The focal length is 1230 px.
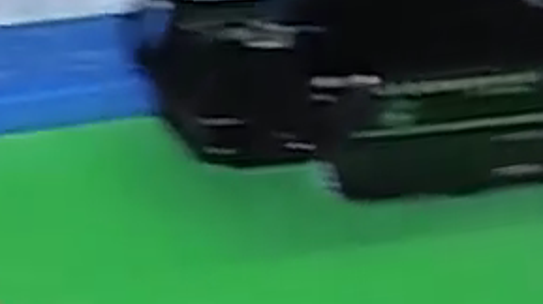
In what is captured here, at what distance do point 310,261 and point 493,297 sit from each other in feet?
0.278

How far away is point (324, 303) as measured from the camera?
54.7 cm

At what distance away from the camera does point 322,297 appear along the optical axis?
0.549 m

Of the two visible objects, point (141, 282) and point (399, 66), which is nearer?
point (141, 282)

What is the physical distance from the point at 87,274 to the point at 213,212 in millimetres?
68

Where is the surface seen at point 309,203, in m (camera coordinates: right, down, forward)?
(0.018, 0.025, 0.583)

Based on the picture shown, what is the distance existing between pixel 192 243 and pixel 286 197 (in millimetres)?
54

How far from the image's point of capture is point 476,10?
25.09 inches

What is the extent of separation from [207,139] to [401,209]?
0.353 feet

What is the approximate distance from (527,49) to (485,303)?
15.5cm

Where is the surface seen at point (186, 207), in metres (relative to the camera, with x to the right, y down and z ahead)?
(-0.039, 0.026, 0.567)

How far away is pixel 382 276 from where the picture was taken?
1.830 ft

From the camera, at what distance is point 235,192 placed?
1.897ft

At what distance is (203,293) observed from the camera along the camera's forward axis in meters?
0.541

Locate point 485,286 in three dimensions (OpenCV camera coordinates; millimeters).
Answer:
(98, 61, 554)

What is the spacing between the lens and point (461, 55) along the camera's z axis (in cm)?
64.4

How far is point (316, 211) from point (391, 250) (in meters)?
0.041

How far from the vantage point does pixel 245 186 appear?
58.3 centimetres

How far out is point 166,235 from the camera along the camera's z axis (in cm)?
55.5
